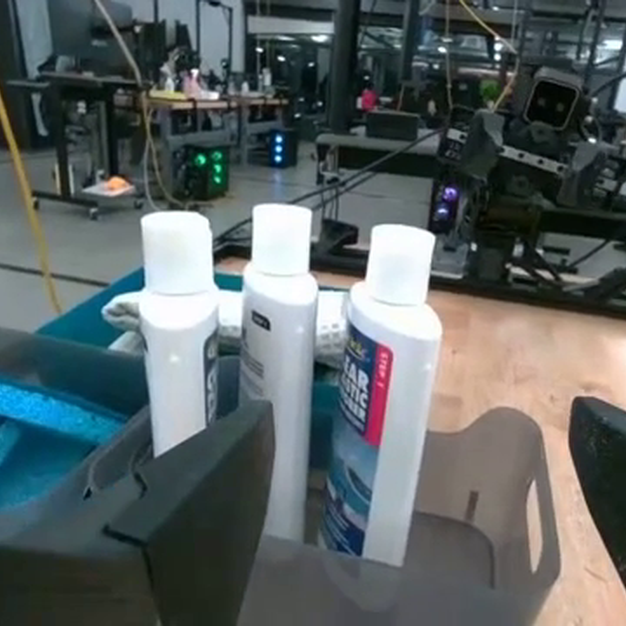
For the fingers to point straight at the white cap at x=178, y=253, how much horizontal and vertical travel is needed? Use a full sentence.
Answer:
Aligning the claw with the white cap at x=178, y=253 in the gripper's frame takes 0.083 metres left and 0.005 metres up.
Left/right offset of the blue sponge at x=39, y=407 with respect to the end effector? Use a full sentence.
Answer:
The left-right offset of the blue sponge at x=39, y=407 with respect to the end effector is 0.170 metres left.
If the hand keeps moving straight where it points, how far until the fingertips are level with the blue sponge at x=39, y=407? Use a full sentence.
Answer:
Counting only the direction the gripper points, the blue sponge at x=39, y=407 is ahead of the jaw tips by 0.144 metres.
how much further does the gripper need to advance to be level with the white cap at x=178, y=253
Use a full sentence.
Answer:
Along the gripper's pointing direction, the white cap at x=178, y=253 lies ahead of the fingertips by 0.114 metres.
